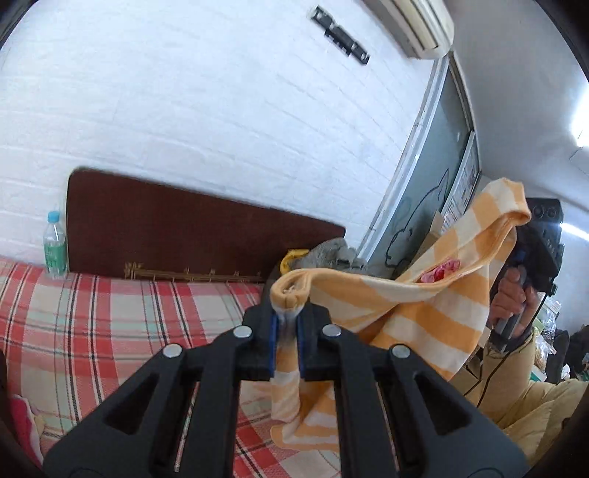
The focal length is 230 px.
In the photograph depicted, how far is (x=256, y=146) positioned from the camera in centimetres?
50.9

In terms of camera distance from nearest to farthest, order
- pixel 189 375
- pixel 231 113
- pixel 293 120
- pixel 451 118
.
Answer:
pixel 189 375 → pixel 231 113 → pixel 293 120 → pixel 451 118

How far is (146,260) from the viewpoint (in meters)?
0.448

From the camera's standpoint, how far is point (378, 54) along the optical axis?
530 mm

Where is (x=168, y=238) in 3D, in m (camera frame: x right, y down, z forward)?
(-0.262, 0.010, 0.462)

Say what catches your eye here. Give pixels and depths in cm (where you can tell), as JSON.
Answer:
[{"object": "orange-and-white striped garment", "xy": [416, 320]}, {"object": "plaid bed", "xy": [110, 324], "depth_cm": 30.8}, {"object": "water bottle", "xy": [55, 246]}, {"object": "dark brown headboard", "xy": [191, 235], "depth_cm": 49.7}]

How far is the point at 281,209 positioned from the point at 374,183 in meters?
0.447

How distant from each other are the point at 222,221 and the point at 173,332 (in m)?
0.278

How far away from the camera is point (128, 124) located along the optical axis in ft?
1.037

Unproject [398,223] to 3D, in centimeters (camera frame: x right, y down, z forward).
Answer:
(57.7, -5.0, 106.3)

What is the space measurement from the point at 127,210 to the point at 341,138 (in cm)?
60.3

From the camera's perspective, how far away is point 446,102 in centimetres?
82.6

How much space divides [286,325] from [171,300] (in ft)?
1.474

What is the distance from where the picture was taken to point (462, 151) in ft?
4.096

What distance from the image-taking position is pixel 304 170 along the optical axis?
61.9cm

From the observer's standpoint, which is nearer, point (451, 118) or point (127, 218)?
point (127, 218)

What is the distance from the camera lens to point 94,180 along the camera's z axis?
12.17 inches

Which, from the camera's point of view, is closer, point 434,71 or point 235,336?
point 235,336
